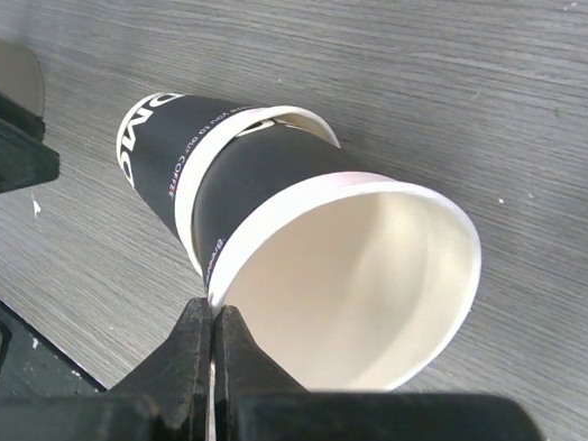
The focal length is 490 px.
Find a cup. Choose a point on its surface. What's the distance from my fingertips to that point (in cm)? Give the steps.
Where the fingertips would meet: pixel (214, 316), depth ≈ 14.9 cm
Cup: pixel (330, 246), depth ≈ 16.9 cm
Ahead = object depth − fingertip depth = 16.9 − 14.9 = 2.0 cm
Right of the fingertips ≈ 4.0 cm
Down from the fingertips ≈ -2.2 cm
Straight-line distance = √(ahead² + right² + down²) = √(2.0² + 4.0² + (-2.2)²) = 5.0 cm
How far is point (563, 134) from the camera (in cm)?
21.0
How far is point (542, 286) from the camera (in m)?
0.217
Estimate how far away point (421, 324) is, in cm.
15.7
